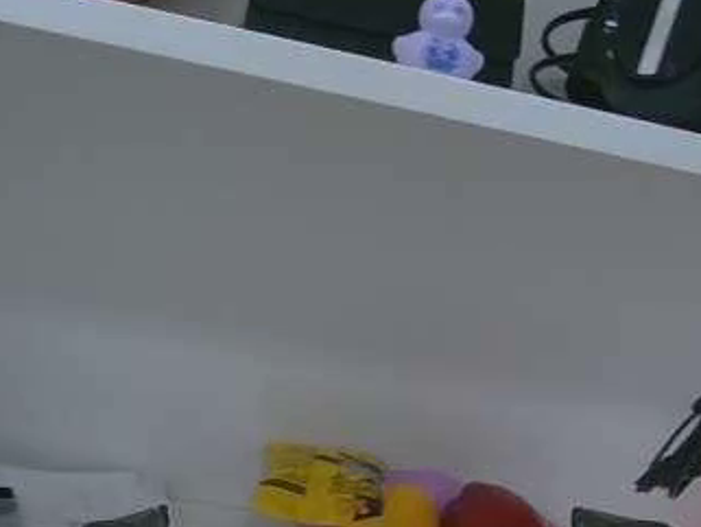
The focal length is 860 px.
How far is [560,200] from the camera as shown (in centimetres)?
65.5

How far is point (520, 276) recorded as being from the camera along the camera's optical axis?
0.66 meters

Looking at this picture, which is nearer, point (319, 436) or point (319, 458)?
point (319, 458)

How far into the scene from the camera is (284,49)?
0.38 meters

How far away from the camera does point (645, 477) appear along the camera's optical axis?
47.2cm

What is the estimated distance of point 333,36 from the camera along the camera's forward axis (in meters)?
0.50

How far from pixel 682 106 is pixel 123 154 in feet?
1.21

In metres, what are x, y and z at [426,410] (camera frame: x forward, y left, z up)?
(0.677, -0.061, -0.117)

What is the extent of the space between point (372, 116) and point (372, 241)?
0.09 metres

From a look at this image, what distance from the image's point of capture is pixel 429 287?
2.153 feet

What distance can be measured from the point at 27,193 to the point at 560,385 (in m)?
0.43

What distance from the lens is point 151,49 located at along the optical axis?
1.234 feet

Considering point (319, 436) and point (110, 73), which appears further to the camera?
point (319, 436)

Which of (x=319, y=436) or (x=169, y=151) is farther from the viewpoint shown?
(x=319, y=436)

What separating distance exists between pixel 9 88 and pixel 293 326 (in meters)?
0.26

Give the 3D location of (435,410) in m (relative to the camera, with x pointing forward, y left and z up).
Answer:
(0.678, -0.068, -0.118)

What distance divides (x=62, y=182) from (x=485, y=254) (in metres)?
0.32

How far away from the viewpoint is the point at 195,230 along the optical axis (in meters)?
0.63

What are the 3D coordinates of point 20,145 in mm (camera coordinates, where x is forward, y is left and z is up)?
(600, 231, 82)

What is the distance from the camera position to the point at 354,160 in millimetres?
630

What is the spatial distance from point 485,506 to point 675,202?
0.905ft
